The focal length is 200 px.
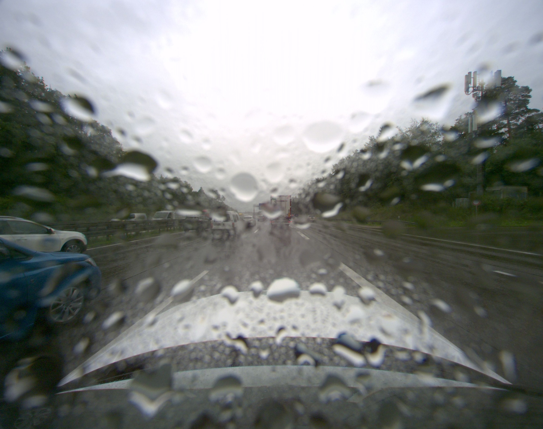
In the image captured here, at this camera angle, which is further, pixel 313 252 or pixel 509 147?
pixel 509 147

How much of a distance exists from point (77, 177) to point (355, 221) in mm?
56219

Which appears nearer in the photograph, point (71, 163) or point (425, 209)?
point (425, 209)

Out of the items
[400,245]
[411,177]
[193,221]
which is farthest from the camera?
[411,177]

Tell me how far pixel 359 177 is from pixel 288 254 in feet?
105

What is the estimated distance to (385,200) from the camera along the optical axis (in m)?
40.4

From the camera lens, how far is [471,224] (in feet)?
64.9

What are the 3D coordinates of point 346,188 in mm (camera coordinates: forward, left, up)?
(56362, -19638, 6907)

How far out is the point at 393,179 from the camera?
34.2 metres

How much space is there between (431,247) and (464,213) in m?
19.6

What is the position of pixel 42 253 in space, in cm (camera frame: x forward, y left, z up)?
(266, 306, -52)

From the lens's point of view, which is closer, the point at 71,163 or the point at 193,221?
the point at 193,221

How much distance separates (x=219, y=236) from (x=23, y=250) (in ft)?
40.4

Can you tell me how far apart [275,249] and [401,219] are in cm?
1714

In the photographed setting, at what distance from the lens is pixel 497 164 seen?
30.5 meters

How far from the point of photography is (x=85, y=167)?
168 feet

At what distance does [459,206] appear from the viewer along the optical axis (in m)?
24.4

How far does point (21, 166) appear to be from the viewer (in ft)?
127

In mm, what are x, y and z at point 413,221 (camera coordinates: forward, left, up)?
(24817, -16846, -935)

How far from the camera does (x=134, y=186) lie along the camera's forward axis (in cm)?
7618

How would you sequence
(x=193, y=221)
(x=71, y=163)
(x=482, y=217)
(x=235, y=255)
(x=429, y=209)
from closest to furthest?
(x=235, y=255) → (x=193, y=221) → (x=482, y=217) → (x=429, y=209) → (x=71, y=163)

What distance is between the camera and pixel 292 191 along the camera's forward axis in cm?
2539

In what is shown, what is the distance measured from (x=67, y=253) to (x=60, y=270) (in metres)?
0.22
